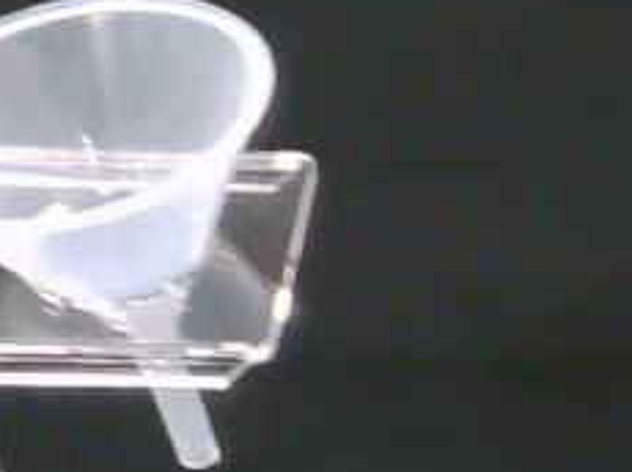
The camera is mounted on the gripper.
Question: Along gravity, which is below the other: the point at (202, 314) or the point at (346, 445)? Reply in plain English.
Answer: Of the point at (202, 314) and the point at (346, 445), the point at (346, 445) is lower.

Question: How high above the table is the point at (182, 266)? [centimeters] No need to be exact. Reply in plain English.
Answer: Measured up from the table, the point at (182, 266) is at 19 centimeters.

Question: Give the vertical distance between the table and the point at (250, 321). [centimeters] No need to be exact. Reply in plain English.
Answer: The point at (250, 321) is 18 centimeters above the table.

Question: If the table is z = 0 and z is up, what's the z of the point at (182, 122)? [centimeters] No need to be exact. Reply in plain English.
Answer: Measured up from the table, the point at (182, 122) is at 20 centimeters.

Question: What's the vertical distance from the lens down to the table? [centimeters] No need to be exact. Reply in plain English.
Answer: The lens's height over the table is 43 centimeters.

